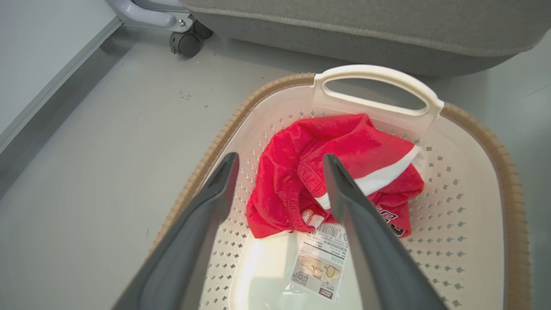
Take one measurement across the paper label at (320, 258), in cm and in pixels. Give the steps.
True size ≈ 5.8 cm
Edges: (298, 252), (343, 265)
Apparent size = √((343 - 298)² + (265 - 252)²) = 47 px
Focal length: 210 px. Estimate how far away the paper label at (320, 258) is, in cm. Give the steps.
Depth = focal length · true size / apparent size = 210 · 5.8 / 47 = 25.9 cm
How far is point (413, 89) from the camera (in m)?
0.174
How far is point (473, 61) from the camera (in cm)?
25.6
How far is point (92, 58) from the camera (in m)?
0.541
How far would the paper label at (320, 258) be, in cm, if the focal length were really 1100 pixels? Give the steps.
Depth = focal length · true size / apparent size = 1100 · 5.8 / 47 = 135.7 cm
